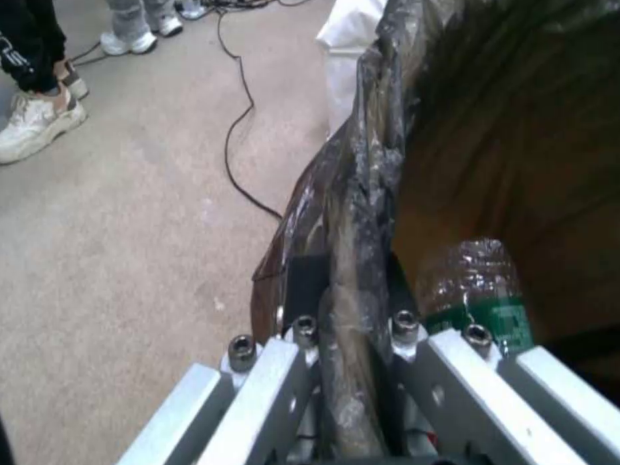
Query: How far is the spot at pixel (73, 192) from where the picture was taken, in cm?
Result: 92.3 centimetres
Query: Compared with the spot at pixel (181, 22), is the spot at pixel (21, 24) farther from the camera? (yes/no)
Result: No
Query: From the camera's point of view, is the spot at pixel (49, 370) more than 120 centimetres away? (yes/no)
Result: No
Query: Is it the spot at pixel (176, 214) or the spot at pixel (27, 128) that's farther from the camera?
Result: The spot at pixel (27, 128)
